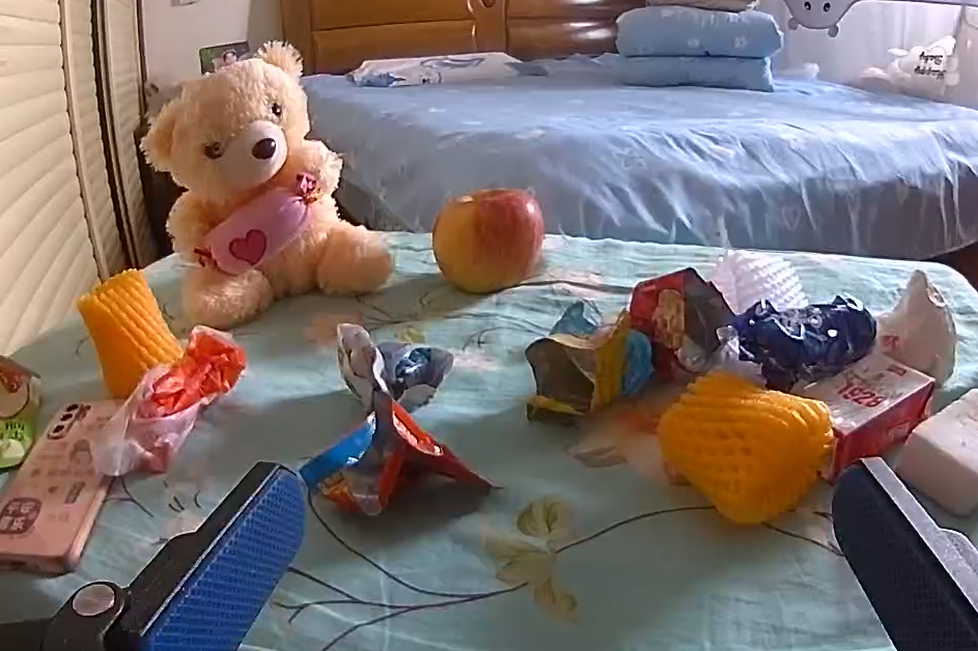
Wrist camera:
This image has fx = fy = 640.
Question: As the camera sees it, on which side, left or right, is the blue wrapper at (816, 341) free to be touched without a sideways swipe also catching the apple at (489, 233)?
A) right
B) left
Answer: A

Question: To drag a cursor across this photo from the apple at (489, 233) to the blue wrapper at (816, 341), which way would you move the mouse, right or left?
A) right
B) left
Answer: A

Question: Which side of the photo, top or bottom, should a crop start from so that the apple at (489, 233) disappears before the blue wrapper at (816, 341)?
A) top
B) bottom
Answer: A

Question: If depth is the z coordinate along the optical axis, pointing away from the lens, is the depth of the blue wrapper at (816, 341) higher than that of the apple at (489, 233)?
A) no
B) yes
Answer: A

